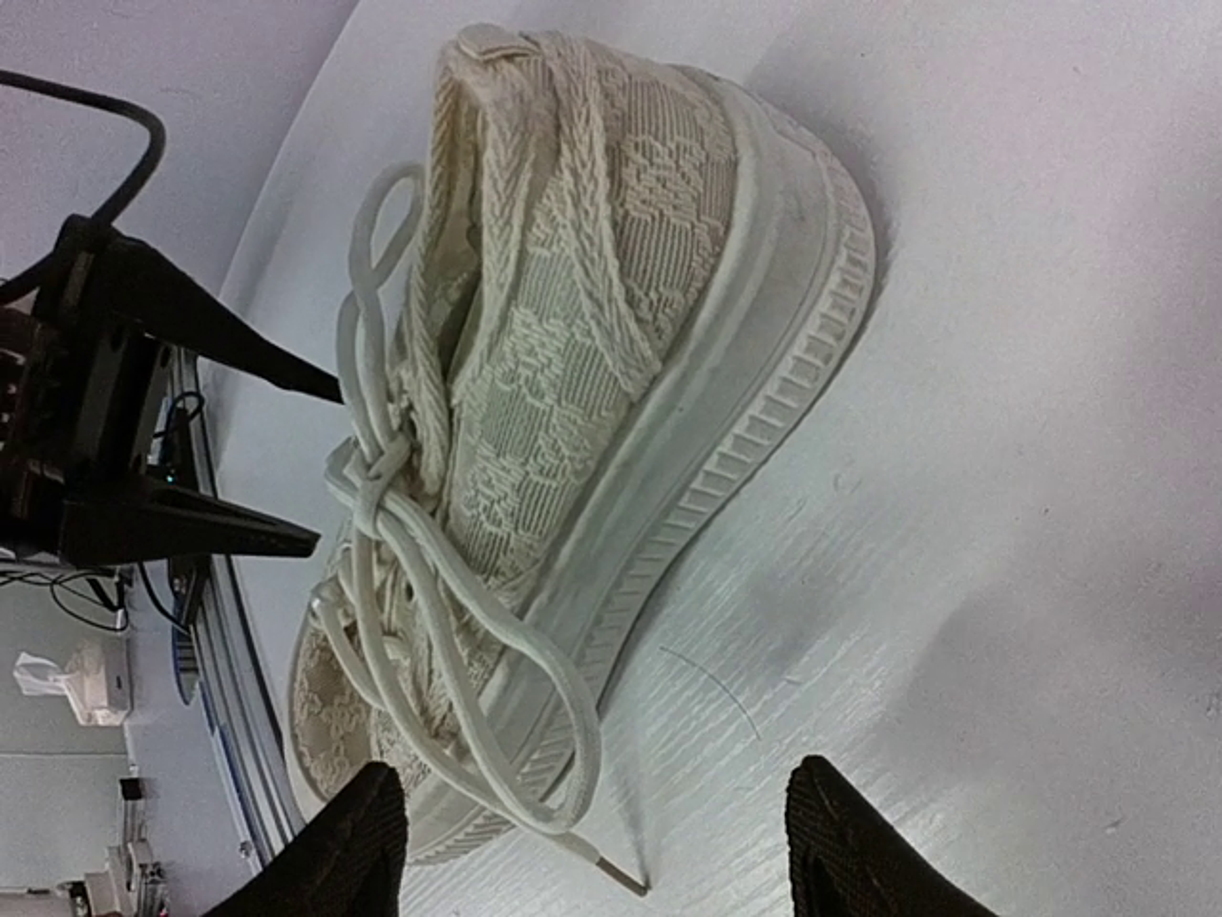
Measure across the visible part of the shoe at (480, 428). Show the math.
True span ≈ 9.1 cm
Opposite edges: (341, 357), (693, 536)
Apparent span = √((693 − 341)² + (536 − 357)²) = 395 px
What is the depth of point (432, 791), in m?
0.145
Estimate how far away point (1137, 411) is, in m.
0.093
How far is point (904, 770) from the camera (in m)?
0.114
